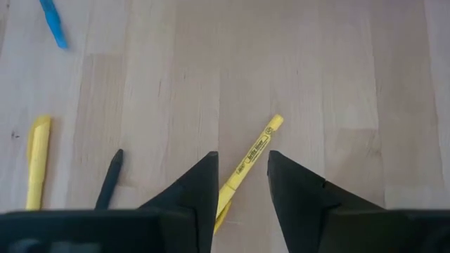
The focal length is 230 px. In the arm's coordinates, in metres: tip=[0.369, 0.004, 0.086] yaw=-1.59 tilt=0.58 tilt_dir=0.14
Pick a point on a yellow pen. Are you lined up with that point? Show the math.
Yellow pen: pixel (252, 158)
Where the gripper would land: (247, 169)
Offset right in the image ≈ 0.005 m
Offset up in the image ≈ 0.010 m
Image right, in the arm's axes = (cos(yaw), sin(yaw)) = (cos(-1.59), sin(-1.59)) = (-0.019, -1.000)
Image up, in the arm's axes = (-sin(yaw), cos(yaw)) = (1.000, -0.019)
Move = offset right × image right + offset up × image up = 0.005 × (-0.019, -1.000) + 0.010 × (1.000, -0.019) = (0.010, -0.005) m
Target = tip + move = (0.369, 0.004) + (0.010, -0.005) = (0.379, -0.001) m
Length of the move = √(0.010² + (-0.005)²) = 0.011 m
Lined up (within 0.02 m)? 0.011 < 0.02, so yes
